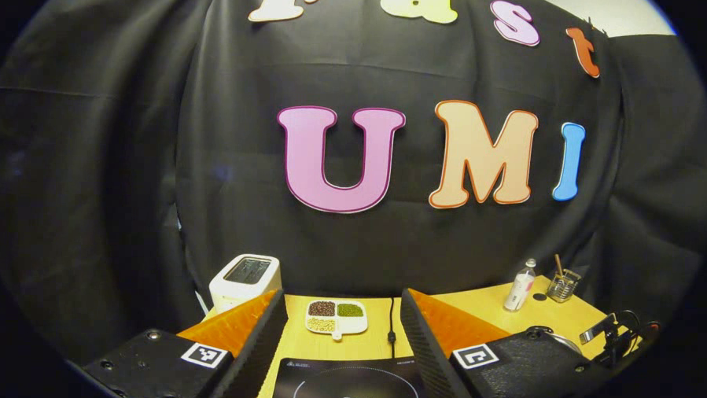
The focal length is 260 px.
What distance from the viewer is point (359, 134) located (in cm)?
57.7

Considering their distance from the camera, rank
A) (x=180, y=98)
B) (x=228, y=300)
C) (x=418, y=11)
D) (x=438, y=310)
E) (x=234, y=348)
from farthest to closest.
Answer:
(x=180, y=98) > (x=418, y=11) > (x=228, y=300) > (x=438, y=310) > (x=234, y=348)

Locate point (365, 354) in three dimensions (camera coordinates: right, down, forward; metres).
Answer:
(0.029, 0.387, 0.451)

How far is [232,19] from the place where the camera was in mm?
511

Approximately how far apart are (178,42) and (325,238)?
0.80 metres

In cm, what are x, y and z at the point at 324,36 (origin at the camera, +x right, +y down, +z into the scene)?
(-7.3, -47.7, 52.2)

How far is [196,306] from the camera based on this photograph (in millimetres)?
700

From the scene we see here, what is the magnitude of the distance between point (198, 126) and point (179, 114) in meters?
0.09

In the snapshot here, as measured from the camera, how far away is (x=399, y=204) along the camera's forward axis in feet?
2.01

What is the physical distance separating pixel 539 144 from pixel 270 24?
86.0 cm

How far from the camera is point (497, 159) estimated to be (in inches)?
22.07

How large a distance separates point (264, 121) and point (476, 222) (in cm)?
63.7

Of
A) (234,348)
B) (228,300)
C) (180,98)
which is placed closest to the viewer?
(234,348)

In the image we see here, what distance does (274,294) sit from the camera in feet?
0.44

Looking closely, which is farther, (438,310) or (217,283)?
(217,283)

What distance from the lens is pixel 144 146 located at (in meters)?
0.48

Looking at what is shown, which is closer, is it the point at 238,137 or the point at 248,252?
the point at 238,137

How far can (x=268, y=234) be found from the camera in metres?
0.66

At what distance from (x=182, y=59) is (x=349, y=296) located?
3.136ft

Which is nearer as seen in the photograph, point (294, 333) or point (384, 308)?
point (294, 333)

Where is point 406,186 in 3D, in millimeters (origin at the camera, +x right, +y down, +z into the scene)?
(130, -32, 600)

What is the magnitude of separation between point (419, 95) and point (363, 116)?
0.15m

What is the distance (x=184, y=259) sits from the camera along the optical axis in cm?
66.2
